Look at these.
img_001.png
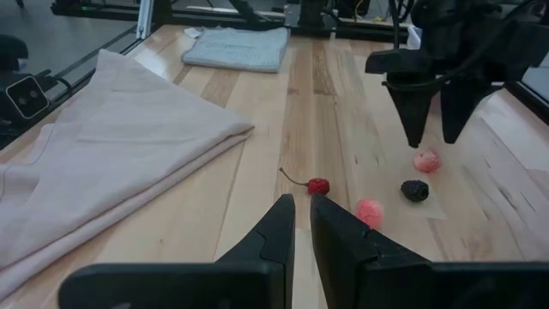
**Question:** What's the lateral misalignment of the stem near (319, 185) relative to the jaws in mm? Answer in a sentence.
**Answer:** Taken left-right from the claw, the stem near (319, 185) is located 33 mm to the right.

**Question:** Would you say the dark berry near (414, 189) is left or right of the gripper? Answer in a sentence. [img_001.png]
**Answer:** The lateral correction needed for the dark berry near (414, 189) is to the right.

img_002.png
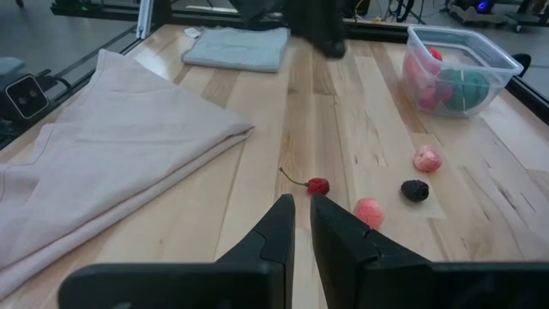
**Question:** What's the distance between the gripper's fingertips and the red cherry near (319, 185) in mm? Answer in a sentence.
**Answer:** The distance separating the red cherry near (319, 185) from the fingertips is 177 mm.

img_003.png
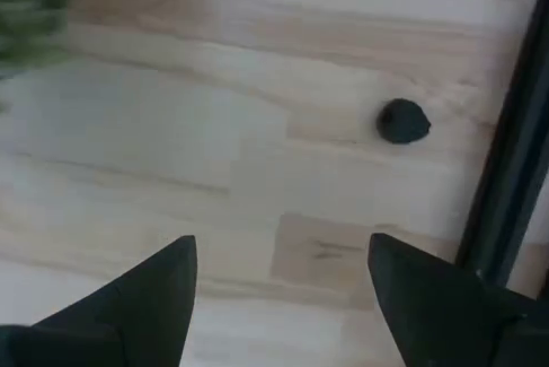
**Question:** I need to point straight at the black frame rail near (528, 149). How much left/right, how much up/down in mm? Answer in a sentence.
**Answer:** Aligning the claw with the black frame rail near (528, 149) in the tool frame takes 128 mm to the right and 9 mm up.

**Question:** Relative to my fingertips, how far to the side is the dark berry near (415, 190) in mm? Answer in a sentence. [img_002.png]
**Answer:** The lateral move that lines the hand up with the dark berry near (415, 190) is 131 mm to the right.

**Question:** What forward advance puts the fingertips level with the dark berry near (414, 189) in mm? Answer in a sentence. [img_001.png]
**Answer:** Projected onto the approach axis, the distance from the fingertips to the dark berry near (414, 189) comes to 157 mm.

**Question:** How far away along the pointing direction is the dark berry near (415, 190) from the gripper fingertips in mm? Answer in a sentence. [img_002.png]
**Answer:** Looking down the gripper's axis, the fingertips are behind the dark berry near (415, 190) by 155 mm.

